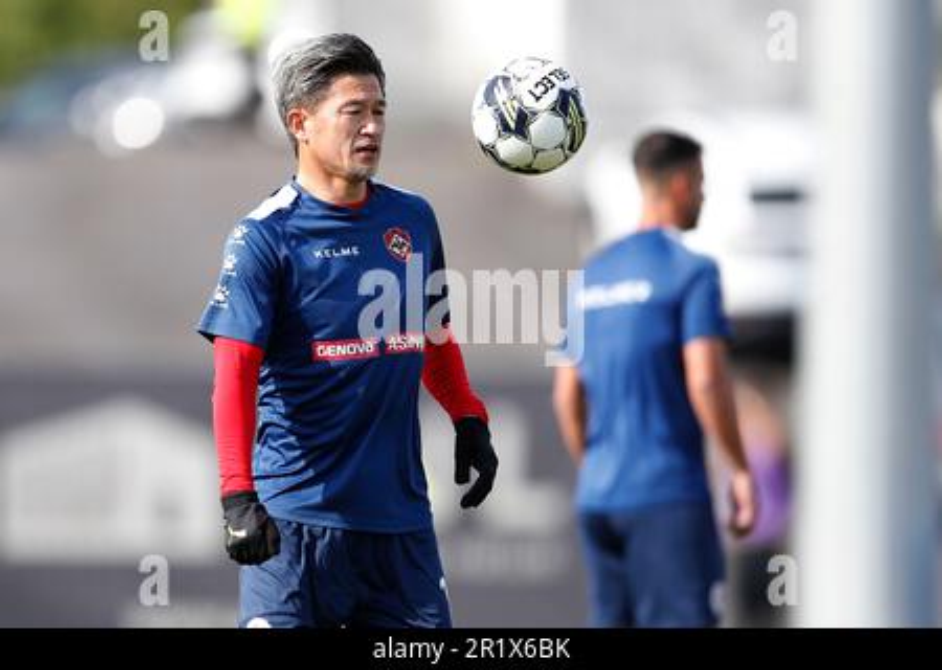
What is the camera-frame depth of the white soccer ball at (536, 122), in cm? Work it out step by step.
Edge pixels: (529, 56), (529, 175)
Actual size parallel to the image plane: about 24.1 cm
Apparent size = 175 - 56 = 119 px
Focal length: about 4970 px
Distance = focal length * actual size / apparent size = 4970 * 24.1 / 119 = 1006.5 cm
